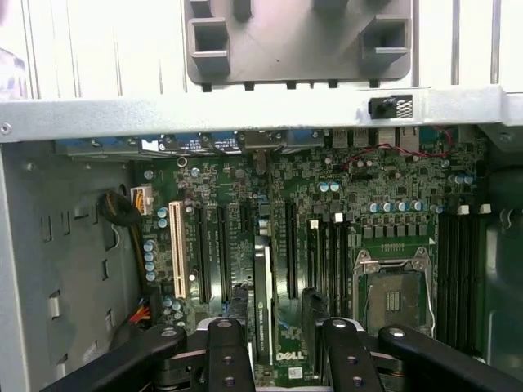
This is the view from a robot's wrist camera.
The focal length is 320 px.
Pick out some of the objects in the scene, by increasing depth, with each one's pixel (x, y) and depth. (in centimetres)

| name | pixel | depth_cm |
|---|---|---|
| gray plastic panel | [65, 288] | 18.7 |
| black cable bundle | [113, 206] | 22.7 |
| gray plastic panel | [228, 42] | 27.8 |
| gray plastic panel | [502, 325] | 29.1 |
| green circuit board | [362, 231] | 29.7 |

